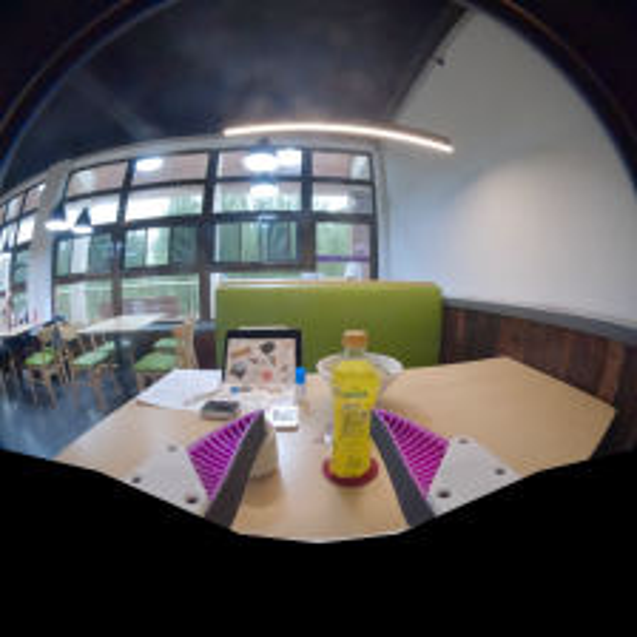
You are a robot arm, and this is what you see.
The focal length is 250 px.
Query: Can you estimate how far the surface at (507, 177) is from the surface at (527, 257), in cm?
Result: 36.6 cm.
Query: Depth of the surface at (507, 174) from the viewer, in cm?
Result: 68.0 cm.
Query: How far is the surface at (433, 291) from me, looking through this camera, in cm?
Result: 139.6 cm.
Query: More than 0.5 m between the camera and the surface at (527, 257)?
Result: Yes.
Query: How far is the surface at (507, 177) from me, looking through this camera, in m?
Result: 0.687 m.
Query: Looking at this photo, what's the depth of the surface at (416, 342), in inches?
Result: 55.6 in.
